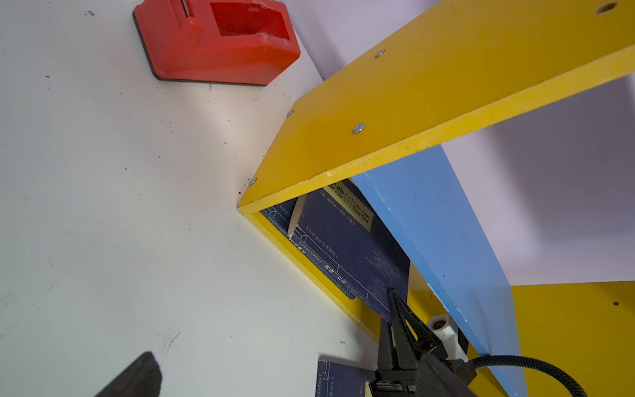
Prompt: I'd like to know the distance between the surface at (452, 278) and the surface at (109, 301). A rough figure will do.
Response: 317 millimeters

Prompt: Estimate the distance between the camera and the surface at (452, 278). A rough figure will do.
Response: 310 millimeters

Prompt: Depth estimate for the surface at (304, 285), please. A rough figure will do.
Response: 343 millimeters

